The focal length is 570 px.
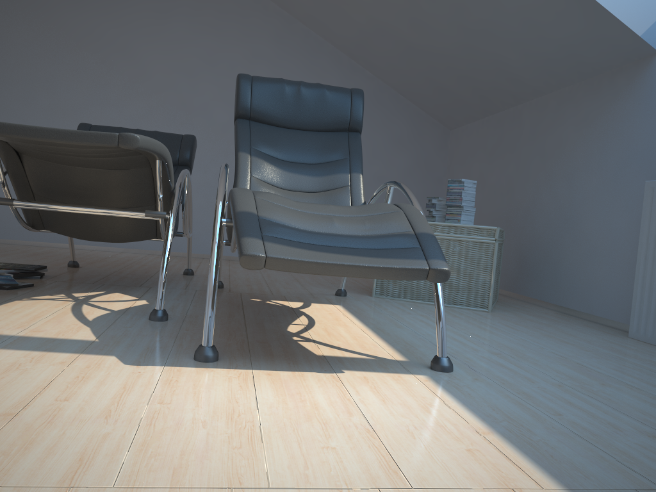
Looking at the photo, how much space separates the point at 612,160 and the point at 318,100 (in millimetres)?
1751

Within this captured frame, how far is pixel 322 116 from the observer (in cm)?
321

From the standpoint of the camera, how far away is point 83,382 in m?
1.42

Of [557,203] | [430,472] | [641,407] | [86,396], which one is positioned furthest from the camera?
[557,203]

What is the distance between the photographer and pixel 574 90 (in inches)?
148

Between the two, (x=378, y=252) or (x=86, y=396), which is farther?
(x=378, y=252)

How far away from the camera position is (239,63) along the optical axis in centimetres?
546

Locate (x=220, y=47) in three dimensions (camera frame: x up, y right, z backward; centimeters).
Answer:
(189, -102, -542)

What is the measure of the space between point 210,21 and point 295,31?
808 millimetres

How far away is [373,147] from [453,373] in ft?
13.6

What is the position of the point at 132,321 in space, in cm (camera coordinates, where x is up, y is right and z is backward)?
(-29, -76, -222)

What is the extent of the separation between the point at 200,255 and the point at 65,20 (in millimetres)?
2461

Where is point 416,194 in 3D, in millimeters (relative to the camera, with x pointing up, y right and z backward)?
(530, 911, -5836)

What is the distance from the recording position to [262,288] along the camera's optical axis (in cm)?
358

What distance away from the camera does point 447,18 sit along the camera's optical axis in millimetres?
3930

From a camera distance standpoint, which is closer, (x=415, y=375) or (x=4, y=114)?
(x=415, y=375)

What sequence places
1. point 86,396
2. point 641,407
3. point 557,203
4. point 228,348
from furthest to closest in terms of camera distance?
point 557,203, point 228,348, point 641,407, point 86,396

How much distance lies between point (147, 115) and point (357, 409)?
4.63 metres

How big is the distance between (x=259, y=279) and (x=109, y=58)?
9.08 ft

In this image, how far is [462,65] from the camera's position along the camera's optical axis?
442cm

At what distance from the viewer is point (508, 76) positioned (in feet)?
13.6

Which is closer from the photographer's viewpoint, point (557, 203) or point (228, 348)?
point (228, 348)

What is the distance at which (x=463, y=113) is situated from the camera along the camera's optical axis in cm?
525
